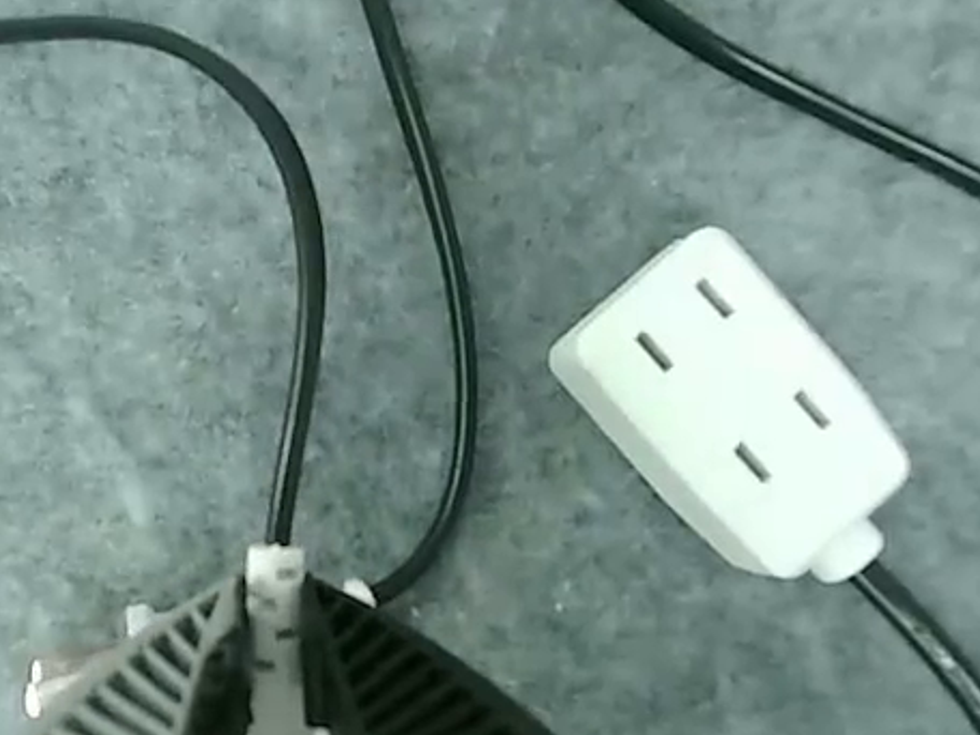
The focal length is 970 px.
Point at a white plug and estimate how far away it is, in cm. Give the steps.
Position in the image: (697, 366)
Endpoints: (625, 285), (867, 562)
Apparent span = sqrt((867 - 625)**2 + (562 - 285)**2) = 368 px
True span ~ 5.8 cm
Depth = focal length * true span / apparent span = 970 * 5.8 / 368 = 15.3 cm
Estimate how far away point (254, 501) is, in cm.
16.2
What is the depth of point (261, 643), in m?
0.126
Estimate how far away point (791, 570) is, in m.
0.143
